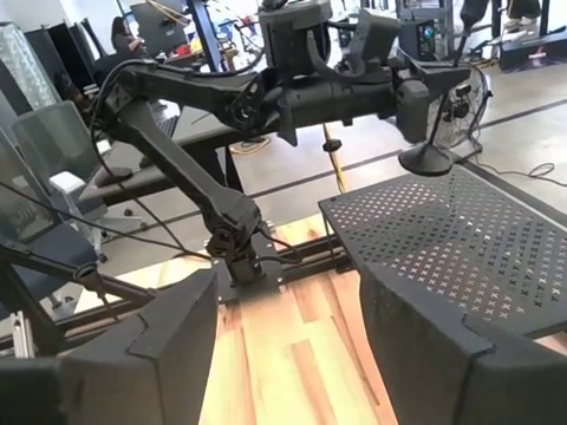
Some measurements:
How far off is the point at [362, 220] from the point at [67, 165]?
(1) 2.49 metres
(2) 1.49 metres
(3) 0.89 metres
1
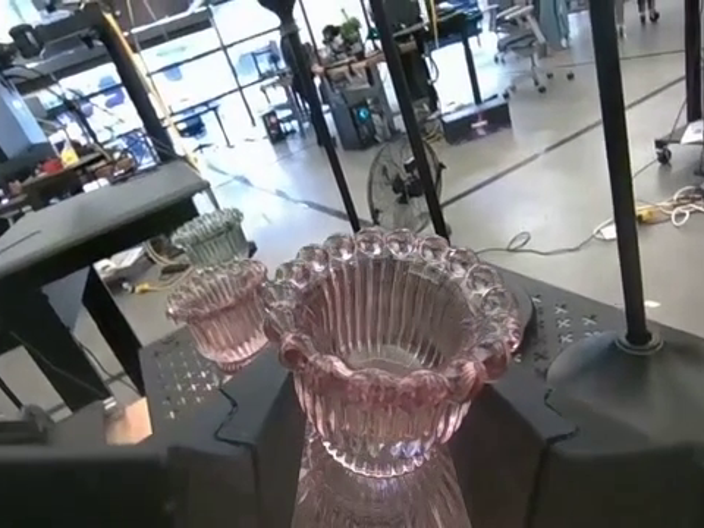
How far off is the point at [468, 357] from the point at [500, 426]? Report lengths in m.
0.01 metres
